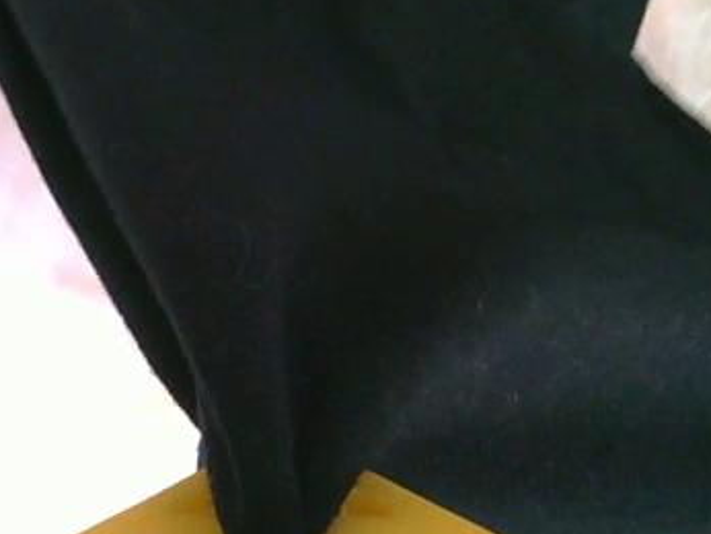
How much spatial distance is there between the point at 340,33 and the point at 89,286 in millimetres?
110

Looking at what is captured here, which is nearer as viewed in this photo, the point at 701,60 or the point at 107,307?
the point at 107,307

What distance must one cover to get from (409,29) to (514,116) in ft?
0.17

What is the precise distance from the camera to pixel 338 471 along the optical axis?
8.7 cm

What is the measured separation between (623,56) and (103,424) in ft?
0.82

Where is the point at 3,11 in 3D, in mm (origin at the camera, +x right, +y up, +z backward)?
(-81, 59, -177)

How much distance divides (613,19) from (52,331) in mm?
253

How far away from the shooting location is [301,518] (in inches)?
3.01

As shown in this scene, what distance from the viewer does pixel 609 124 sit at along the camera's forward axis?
12.59 inches

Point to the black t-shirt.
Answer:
(418, 189)

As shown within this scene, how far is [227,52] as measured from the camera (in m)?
0.22

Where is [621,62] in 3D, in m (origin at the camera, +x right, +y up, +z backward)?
(0.109, 0.084, -0.338)

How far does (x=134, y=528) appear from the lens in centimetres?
7.5

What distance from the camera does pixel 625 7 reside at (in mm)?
337

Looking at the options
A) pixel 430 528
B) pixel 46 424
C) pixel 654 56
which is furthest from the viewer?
pixel 654 56

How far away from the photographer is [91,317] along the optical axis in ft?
0.73

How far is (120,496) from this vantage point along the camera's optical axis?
0.24 m

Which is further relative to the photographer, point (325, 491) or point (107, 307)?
point (107, 307)
